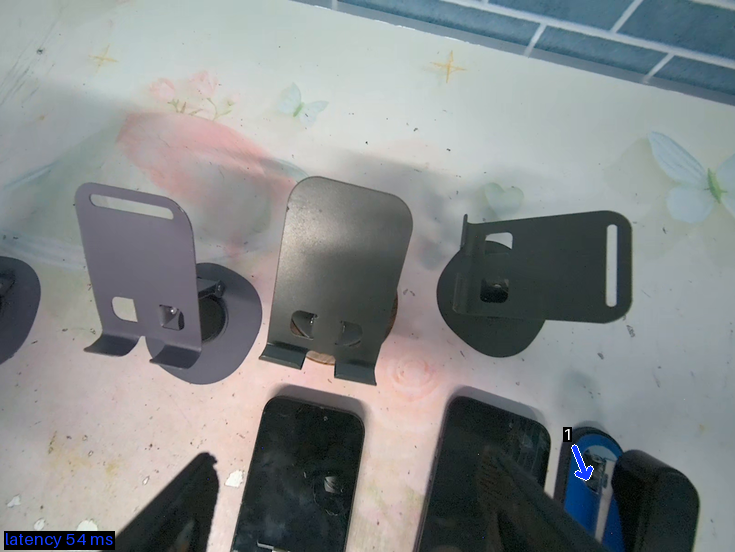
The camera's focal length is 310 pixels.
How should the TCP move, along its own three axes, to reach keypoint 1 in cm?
right: 16.4 cm, then down: 11.1 cm, then forward: 6.9 cm
